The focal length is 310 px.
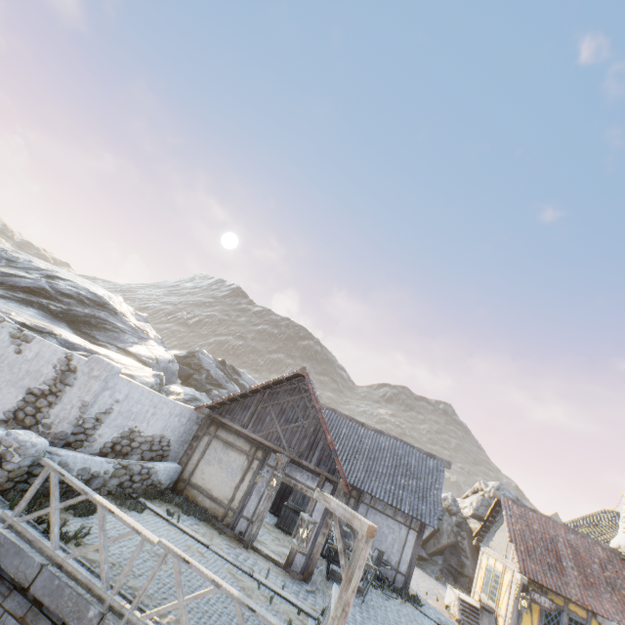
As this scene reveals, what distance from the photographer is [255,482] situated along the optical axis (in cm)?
1109

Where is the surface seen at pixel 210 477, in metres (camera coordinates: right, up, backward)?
(-3.70, -5.97, -11.34)

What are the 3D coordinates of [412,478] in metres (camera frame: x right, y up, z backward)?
(5.01, -8.28, -15.64)

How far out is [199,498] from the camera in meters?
11.1

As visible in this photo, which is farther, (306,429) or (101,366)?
(306,429)

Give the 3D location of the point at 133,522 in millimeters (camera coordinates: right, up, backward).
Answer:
(-3219, -3780, -5613)

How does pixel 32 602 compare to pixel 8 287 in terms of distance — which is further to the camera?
pixel 8 287

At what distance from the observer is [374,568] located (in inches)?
425

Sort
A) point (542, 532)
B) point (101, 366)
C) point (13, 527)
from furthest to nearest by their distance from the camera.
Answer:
point (542, 532), point (101, 366), point (13, 527)

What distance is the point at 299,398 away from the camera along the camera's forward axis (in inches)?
472

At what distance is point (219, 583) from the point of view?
5.11m

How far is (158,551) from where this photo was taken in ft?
24.7

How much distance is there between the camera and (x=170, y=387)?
22891 millimetres

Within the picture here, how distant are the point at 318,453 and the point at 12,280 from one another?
64.6 ft

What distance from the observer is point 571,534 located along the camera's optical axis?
51.1 feet

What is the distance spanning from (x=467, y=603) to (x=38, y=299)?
27307 mm

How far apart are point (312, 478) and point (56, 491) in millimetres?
7462

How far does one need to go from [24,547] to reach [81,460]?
99.8 inches

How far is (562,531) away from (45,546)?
2096 centimetres

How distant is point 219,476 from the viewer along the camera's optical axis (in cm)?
1132

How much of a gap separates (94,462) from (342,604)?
715cm

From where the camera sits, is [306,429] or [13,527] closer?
[13,527]

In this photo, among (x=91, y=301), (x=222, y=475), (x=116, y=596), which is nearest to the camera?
(x=116, y=596)
